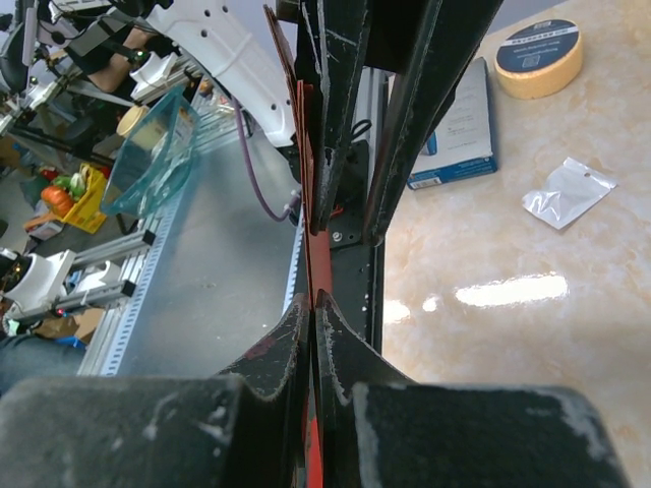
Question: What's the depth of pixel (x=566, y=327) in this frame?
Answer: About 0.36 m.

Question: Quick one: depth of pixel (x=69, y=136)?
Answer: About 2.65 m.

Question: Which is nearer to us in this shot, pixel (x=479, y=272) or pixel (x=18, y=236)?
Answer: I'd say pixel (x=479, y=272).

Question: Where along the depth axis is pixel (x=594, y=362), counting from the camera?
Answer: 0.34 m, roughly.

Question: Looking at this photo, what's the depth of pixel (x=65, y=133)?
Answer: Somewhere near 2.73 m.

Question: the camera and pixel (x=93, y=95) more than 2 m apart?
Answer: Yes.

